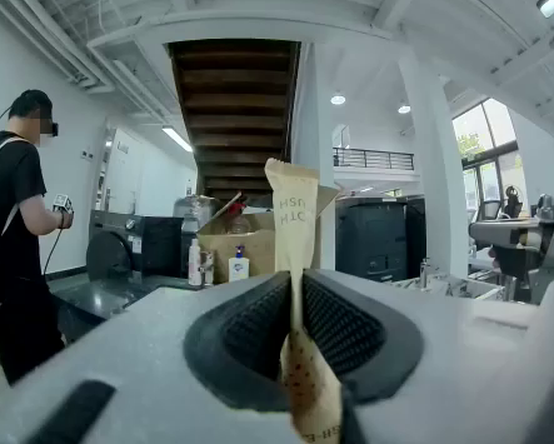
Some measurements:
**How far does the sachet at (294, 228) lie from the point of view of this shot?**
Roughly 0.118 m.

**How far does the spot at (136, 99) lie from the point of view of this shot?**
Roughly 1.918 m.

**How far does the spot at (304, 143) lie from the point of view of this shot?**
Roughly 1.682 m.

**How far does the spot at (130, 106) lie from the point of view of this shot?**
Roughly 2.130 m.

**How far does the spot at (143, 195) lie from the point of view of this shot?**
Roughly 2.995 m.

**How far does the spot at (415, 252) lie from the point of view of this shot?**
Roughly 1.360 m.

